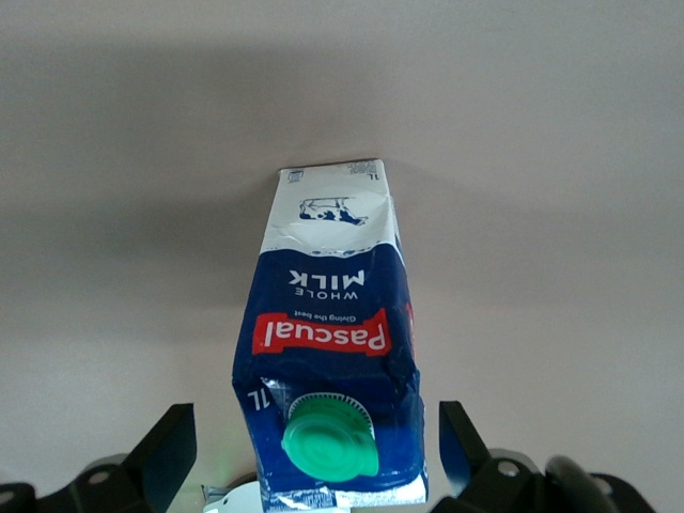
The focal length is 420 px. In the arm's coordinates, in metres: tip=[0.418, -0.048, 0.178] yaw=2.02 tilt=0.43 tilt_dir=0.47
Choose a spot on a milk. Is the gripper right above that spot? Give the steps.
Milk: pixel (330, 364)
Spot straight below the gripper: (317, 408)
Offset right in the image ≈ 0.006 m
Offset up in the image ≈ 0.026 m
Image right, in the arm's axes = (cos(yaw), sin(yaw)) = (cos(2.02), sin(2.02)) = (-0.434, 0.901)
Image up, in the arm's axes = (-sin(yaw), cos(yaw)) = (-0.901, -0.434)
Move = offset right × image right + offset up × image up = 0.006 × (-0.434, 0.901) + 0.026 × (-0.901, -0.434) = (-0.026, -0.006) m
New position = tip + move = (0.418, -0.048) + (-0.026, -0.006) = (0.392, -0.054) m
Length of the move = √((-0.026)² + (-0.006)²) = 0.027 m
Lined up (within 0.02 m)? 0.027 ≥ 0.02, so no
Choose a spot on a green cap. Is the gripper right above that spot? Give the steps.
Green cap: pixel (328, 434)
Spot straight below the gripper: (317, 408)
Offset right in the image ≈ 0.005 m
Offset up in the image ≈ 0.011 m (measured parallel to the ground, though from here the point appears below the landing spot)
Image right, in the arm's axes = (cos(yaw), sin(yaw)) = (cos(2.02), sin(2.02)) = (-0.434, 0.901)
Image up, in the arm's axes = (-sin(yaw), cos(yaw)) = (-0.901, -0.434)
Move = offset right × image right + offset up × image up = 0.005 × (-0.434, 0.901) + 0.011 × (-0.901, -0.434) = (-0.012, 0.000) m
New position = tip + move = (0.418, -0.048) + (-0.012, 0.000) = (0.406, -0.048) m
Length of the move = √((-0.012)² + 0.000²) = 0.012 m
Lined up (within 0.02 m)? 0.012 < 0.02, so yes
